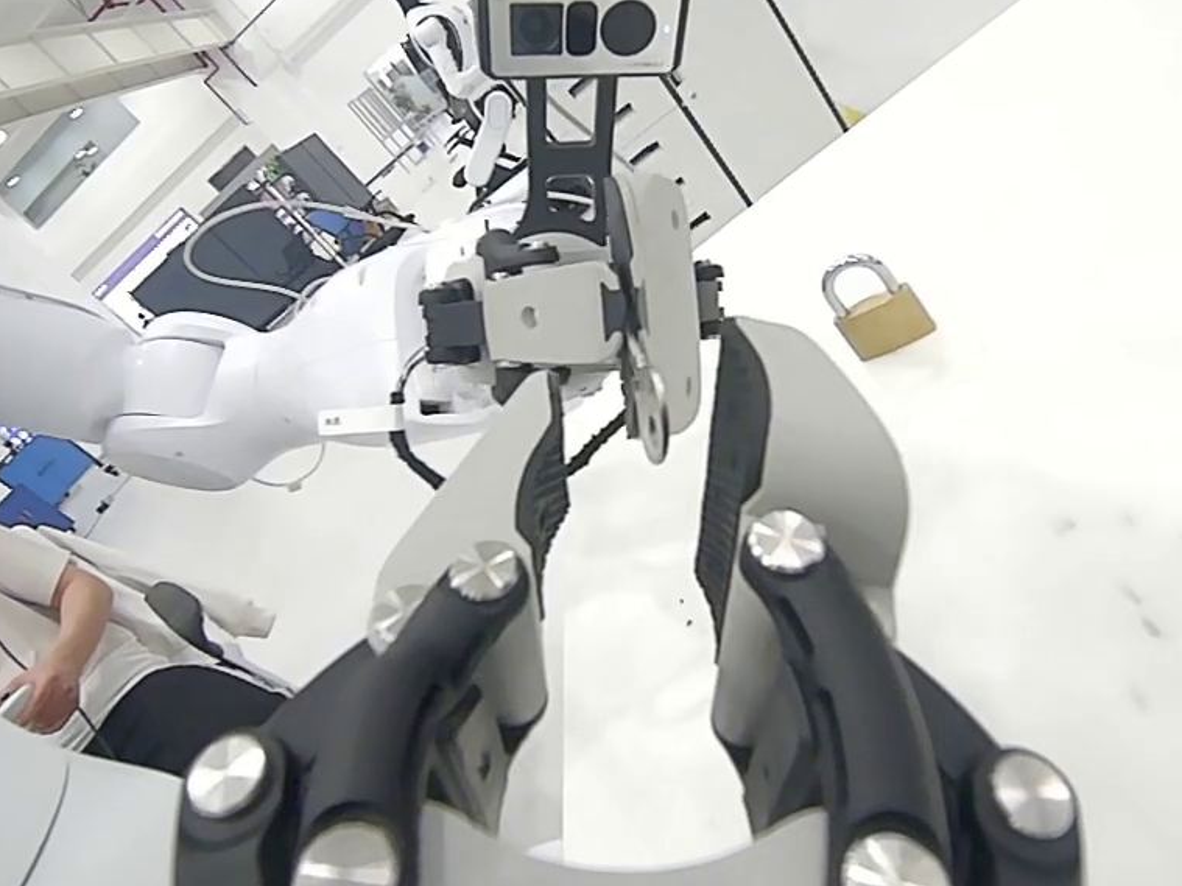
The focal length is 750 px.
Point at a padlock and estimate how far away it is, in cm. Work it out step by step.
Position in the image: (891, 319)
Opposite edges: (838, 328), (905, 283)
Size in the image = √((905 - 838)² + (328 - 283)²) = 81 px
True size ≈ 4.1 cm
Distance = focal length · true size / size in the image = 750 · 4.1 / 81 = 38.0 cm
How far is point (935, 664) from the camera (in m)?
0.272
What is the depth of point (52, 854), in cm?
31.8
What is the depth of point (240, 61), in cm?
568.2
